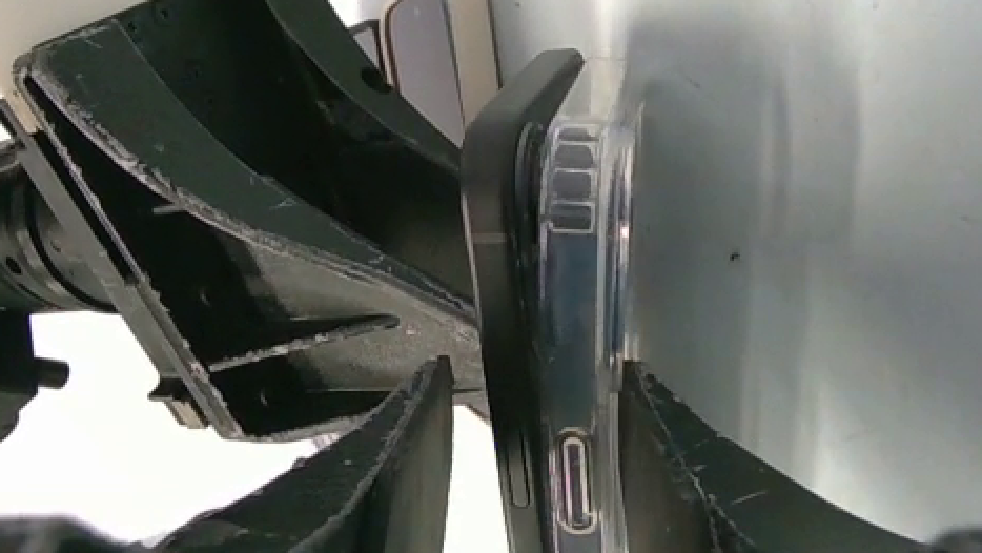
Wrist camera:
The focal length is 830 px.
Distance from the end of the fingers to the dark phone at column 501, row 152, please.
[A] 4 centimetres
[B] 3 centimetres
[C] 9 centimetres
[D] 6 centimetres
A
